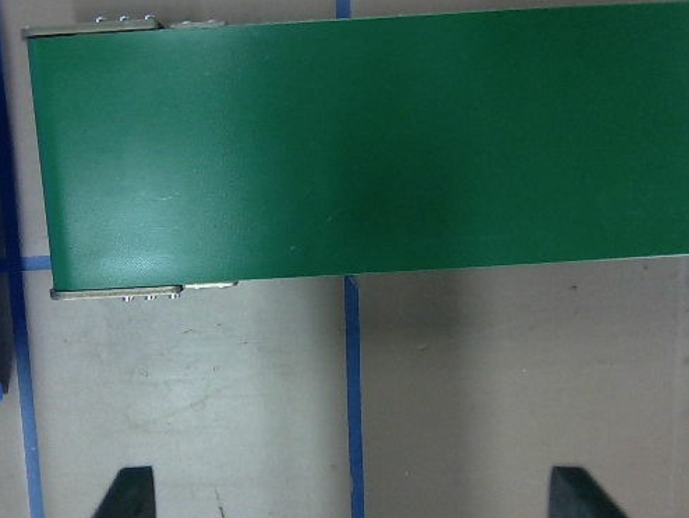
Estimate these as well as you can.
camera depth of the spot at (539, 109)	38.7 centimetres.
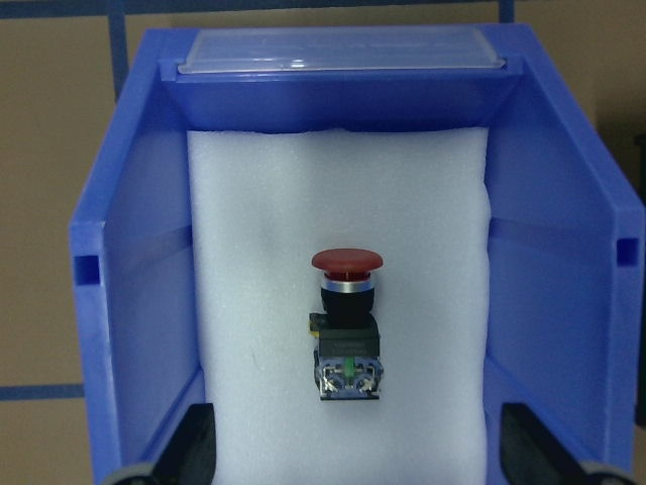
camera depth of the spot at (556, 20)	27.9 centimetres.
